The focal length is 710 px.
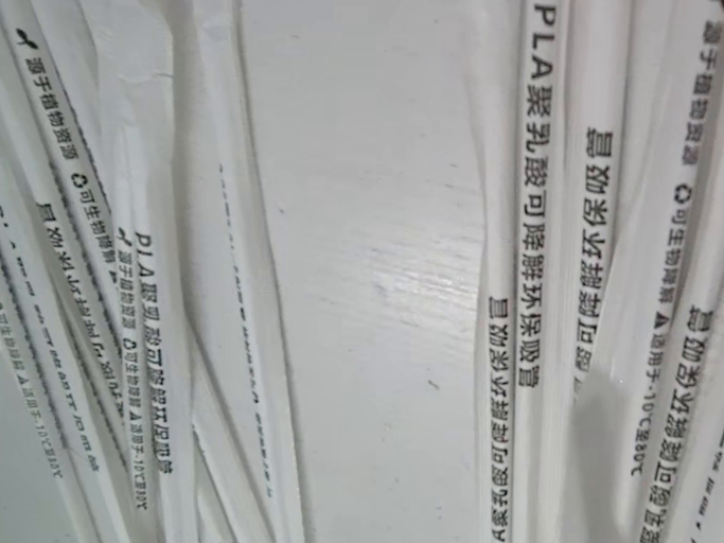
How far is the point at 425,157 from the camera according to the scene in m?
0.19

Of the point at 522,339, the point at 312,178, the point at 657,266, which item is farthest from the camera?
the point at 312,178

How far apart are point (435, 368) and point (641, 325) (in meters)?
0.07

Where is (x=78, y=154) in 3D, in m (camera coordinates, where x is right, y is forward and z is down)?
(-0.078, 0.251, -0.032)

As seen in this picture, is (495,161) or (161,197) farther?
(161,197)

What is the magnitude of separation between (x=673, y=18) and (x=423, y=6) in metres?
0.06

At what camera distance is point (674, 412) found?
169 mm

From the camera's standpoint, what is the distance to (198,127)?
22.2cm

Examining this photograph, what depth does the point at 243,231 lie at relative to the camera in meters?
0.23

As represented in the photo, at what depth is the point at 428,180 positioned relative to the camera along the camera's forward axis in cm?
18.8

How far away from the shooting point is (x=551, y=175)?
0.544ft

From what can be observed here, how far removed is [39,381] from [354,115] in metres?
0.19

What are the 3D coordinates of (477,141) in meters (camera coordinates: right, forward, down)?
(0.028, 0.170, -0.029)

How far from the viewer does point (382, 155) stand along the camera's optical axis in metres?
0.19

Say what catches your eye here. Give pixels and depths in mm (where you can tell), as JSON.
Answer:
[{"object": "laid-out straws", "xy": [521, 215], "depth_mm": 172}, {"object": "straw", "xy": [594, 497]}]

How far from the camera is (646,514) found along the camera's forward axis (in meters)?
0.19

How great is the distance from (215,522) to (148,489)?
0.085 ft

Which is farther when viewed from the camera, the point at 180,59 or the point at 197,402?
the point at 197,402
